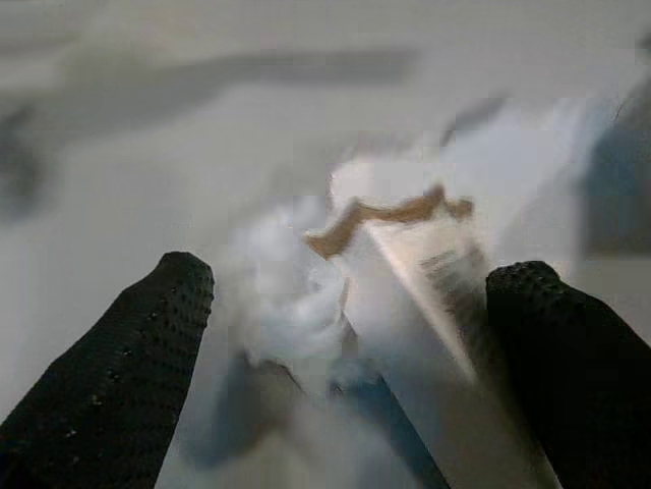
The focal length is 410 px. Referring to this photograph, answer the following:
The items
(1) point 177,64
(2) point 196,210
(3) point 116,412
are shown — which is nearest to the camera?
(3) point 116,412

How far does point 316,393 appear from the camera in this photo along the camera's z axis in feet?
0.346

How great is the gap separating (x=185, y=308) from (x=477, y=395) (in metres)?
0.058

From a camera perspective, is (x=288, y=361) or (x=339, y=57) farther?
(x=339, y=57)

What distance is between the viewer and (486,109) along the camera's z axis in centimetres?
20.1

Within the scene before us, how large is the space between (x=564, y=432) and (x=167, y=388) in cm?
6.7

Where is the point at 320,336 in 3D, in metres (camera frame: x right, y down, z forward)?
(-0.002, 0.022, 0.098)

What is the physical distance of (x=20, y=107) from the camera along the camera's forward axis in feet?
0.622

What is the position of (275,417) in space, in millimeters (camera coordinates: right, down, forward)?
(-13, 44, 104)

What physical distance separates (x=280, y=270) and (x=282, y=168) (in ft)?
0.221

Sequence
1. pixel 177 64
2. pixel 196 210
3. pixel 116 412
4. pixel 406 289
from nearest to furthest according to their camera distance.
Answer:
1. pixel 116 412
2. pixel 406 289
3. pixel 196 210
4. pixel 177 64

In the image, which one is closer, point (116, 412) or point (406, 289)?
point (116, 412)

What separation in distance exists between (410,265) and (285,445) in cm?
5.4

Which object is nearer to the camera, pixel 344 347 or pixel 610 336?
pixel 610 336

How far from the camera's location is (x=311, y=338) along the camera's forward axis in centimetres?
9.9

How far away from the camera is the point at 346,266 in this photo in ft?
0.309

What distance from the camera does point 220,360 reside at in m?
0.110

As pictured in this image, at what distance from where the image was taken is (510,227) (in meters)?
0.144

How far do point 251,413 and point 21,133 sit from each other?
0.531 ft

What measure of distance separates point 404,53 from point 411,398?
0.208m

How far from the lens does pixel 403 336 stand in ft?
0.281

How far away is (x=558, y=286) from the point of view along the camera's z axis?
0.075 meters

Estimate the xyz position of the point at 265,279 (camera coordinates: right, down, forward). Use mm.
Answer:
(-17, 10, 111)
